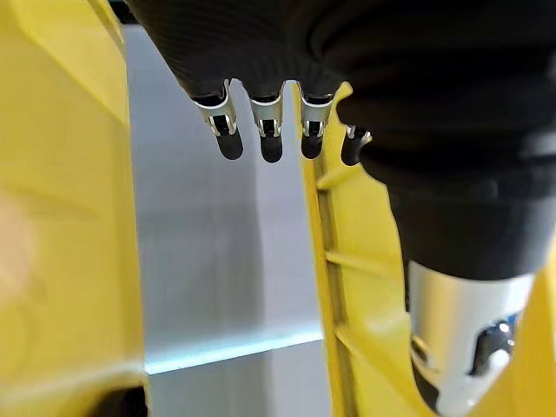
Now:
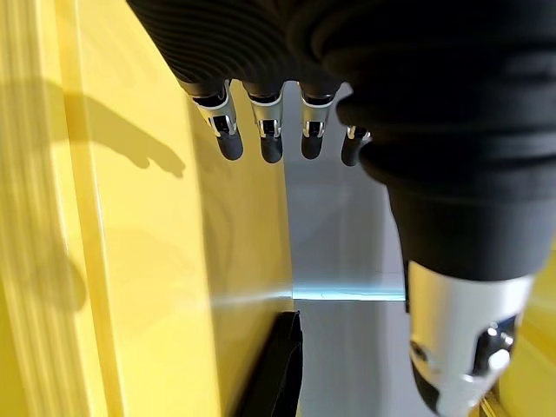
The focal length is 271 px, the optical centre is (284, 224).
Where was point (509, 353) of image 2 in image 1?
on the gripper
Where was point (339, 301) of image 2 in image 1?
[221, 360]
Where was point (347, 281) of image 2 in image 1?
[229, 337]
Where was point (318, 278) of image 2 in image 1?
[196, 338]
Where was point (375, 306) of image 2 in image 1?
[259, 359]
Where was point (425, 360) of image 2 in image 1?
on the gripper
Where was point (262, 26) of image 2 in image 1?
on the gripper
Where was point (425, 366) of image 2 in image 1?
on the gripper
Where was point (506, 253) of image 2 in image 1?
on the gripper
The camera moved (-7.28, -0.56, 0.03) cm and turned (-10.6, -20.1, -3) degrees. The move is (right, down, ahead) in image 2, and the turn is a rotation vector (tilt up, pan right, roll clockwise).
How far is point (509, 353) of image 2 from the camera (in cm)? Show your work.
In image 1: it moves with the camera, so can't triangulate
Estimated depth ≈ 6.2 cm
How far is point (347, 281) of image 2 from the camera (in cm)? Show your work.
In image 1: (229, 337)
Lens distortion: small
Without the rotation = (229, 337) rotated by (10.6, 20.1, 3) degrees = (322, 280)
Shift in x = 322 - 347 = -25 px
Pixels from centre = 322 - 284 = 38 px
Depth = (focal length * move right - pixels from centre * move ahead) / shift = (271 * (-7.28) - 38 * 0.03) / (-25) = (-1972.88 - 1.14) / (-25) = -1974.02 / (-25) = 79.0 cm
